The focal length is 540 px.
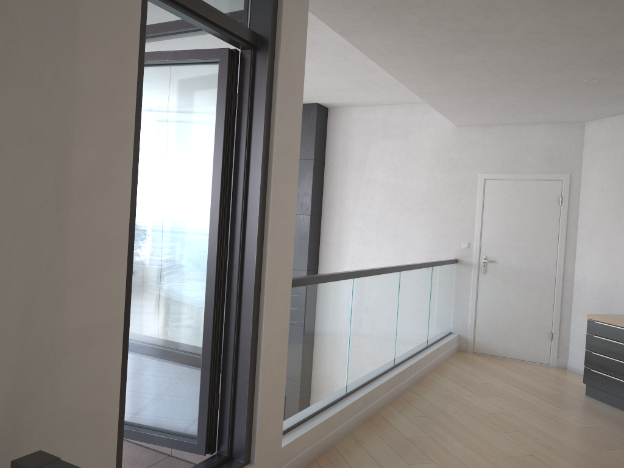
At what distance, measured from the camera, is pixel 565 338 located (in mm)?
5933

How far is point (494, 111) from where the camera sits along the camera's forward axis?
5642 mm

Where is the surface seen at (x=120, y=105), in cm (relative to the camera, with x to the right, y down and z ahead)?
(-64, -43, 182)

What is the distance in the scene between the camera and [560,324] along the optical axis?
19.5 feet

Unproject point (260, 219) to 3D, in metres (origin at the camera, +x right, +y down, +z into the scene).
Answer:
(-0.25, -0.07, 2.65)

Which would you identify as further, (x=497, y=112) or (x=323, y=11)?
(x=497, y=112)

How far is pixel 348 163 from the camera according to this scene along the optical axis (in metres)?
7.20

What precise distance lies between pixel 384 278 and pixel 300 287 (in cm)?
139

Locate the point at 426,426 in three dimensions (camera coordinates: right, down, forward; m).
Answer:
(0.83, 1.40, 3.91)

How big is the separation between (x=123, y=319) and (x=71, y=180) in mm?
517

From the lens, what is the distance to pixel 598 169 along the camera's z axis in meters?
5.66

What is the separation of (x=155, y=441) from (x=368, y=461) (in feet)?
4.26

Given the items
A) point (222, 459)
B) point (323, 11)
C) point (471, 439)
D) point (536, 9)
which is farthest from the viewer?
point (471, 439)

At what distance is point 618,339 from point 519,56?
2539mm

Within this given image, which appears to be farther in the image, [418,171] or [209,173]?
[418,171]

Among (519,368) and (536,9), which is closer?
(536,9)

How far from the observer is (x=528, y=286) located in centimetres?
612

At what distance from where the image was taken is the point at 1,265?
3.06 feet

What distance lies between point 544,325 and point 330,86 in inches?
142

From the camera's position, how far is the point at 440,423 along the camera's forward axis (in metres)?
3.99

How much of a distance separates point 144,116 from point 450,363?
4336 mm

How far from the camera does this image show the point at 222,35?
2474 millimetres

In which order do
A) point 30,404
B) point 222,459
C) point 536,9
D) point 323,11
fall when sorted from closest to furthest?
point 30,404, point 222,459, point 536,9, point 323,11
